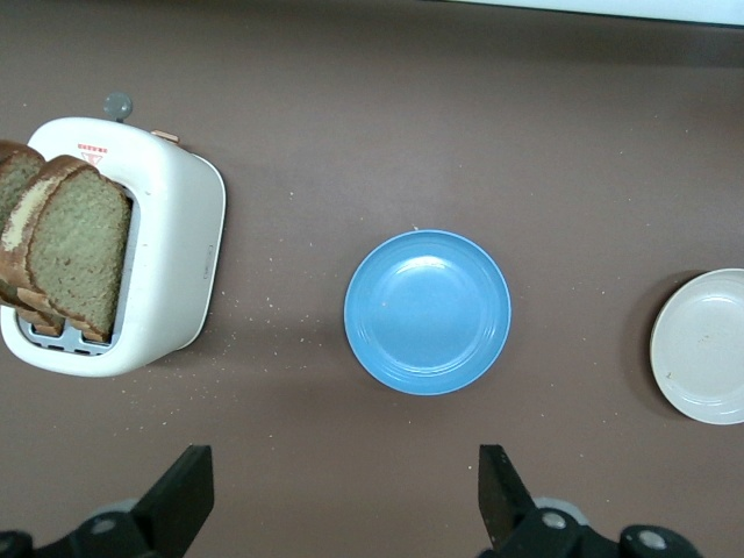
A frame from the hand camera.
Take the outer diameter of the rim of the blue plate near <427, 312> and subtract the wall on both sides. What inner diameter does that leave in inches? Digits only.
7.3
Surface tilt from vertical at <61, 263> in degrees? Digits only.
1
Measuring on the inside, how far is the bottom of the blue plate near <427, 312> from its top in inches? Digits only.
0.6
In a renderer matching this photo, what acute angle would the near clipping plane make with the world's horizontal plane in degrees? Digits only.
4
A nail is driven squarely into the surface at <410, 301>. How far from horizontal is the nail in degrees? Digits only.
88
